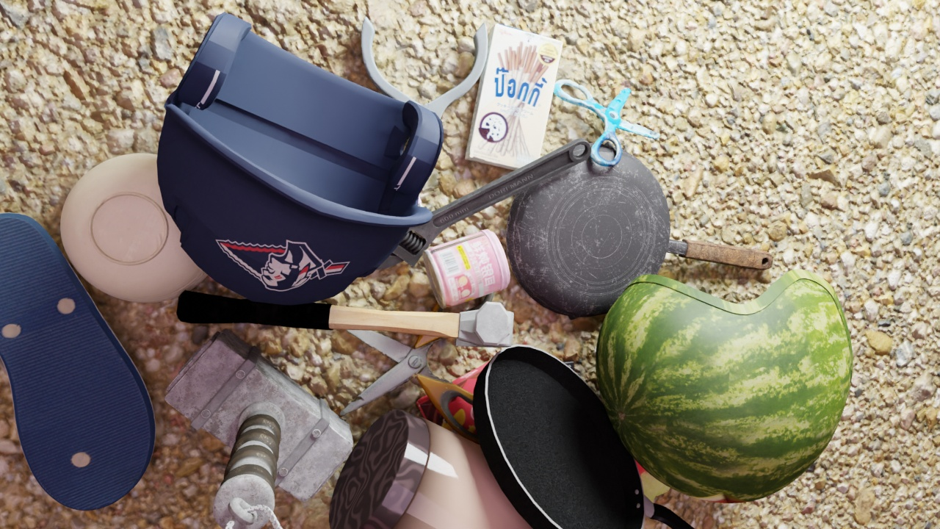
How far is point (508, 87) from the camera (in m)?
0.74
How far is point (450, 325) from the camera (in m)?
0.65
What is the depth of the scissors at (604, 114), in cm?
75.7
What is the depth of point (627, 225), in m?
0.77
